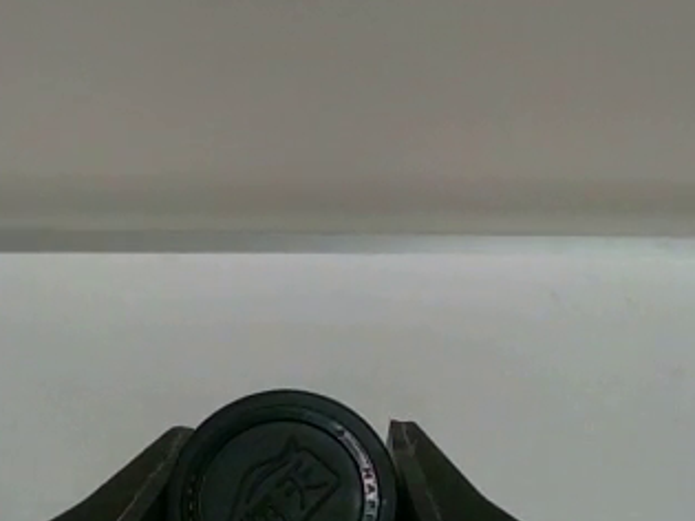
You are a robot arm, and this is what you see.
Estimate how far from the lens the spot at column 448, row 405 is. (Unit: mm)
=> 495 mm
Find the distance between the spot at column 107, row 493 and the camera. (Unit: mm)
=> 107 mm
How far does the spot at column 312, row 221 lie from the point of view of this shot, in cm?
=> 59.7 cm
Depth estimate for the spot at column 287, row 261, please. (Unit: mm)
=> 574 mm
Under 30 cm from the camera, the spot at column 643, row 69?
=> No
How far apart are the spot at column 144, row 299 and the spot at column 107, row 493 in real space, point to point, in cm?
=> 46.5 cm
